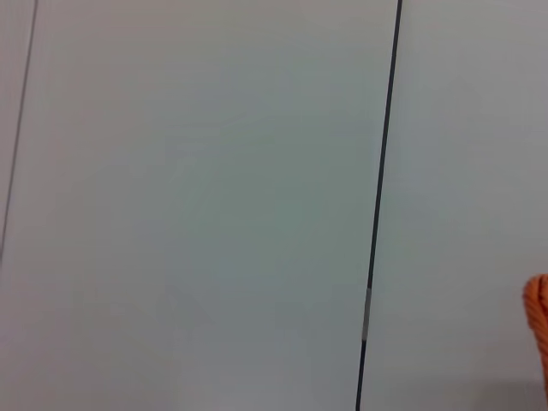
Tell me: pixel column 142, row 100 or pixel column 410, row 275, which is nearer the camera?
1. pixel column 142, row 100
2. pixel column 410, row 275
Answer:
2.
Please tell me the depth of pixel column 175, row 314 as seen from the camera.
1. 153 cm
2. 91 cm
3. 55 cm
Answer:
3.
What distance separates pixel column 236, row 87 from the camera?
1. 114 cm
2. 26 cm
3. 13 cm
4. 55 cm
Answer:
4.
Can you tell how far pixel column 37, row 310 is from the camera?
1. 26 cm
2. 39 cm
3. 59 cm
Answer:
3.
Checking: how far is pixel column 37, row 310 from pixel column 257, row 25?
1. 39 cm
2. 62 cm
3. 99 cm
4. 156 cm
Answer:
1.
What's the distance from my viewpoint to pixel column 257, row 25?
1. 129 cm
2. 55 cm
3. 84 cm
4. 35 cm
Answer:
2.
How far away from the viewer does pixel column 64, row 310 sit?
1. 233 cm
2. 29 cm
3. 58 cm
4. 116 cm
Answer:
3.
